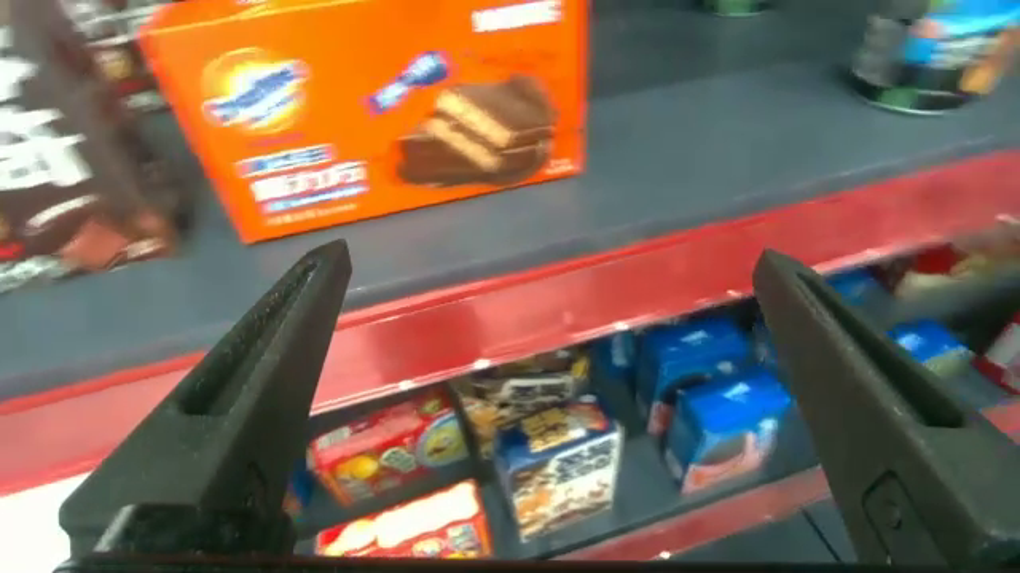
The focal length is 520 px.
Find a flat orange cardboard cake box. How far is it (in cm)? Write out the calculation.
Position in the image: (373, 110)
Edge pixels: (179, 121), (584, 121)
Size in the image = 584 - 179 = 405 px
Actual size ≈ 18.3 cm
Depth = focal length · actual size / size in the image = 520 · 18.3 / 405 = 23.5 cm
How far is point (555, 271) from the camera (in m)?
0.241
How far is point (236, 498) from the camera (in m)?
0.075
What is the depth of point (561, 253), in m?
0.249
